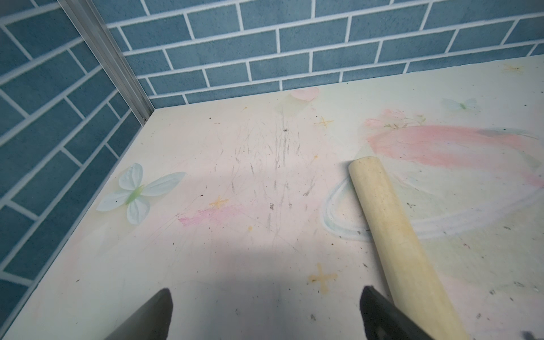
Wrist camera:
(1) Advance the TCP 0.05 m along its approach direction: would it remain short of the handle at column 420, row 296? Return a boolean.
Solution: false
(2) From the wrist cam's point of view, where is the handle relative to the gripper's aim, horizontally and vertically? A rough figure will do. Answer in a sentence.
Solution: The offset is 0.11 m to the right and 0.04 m down.
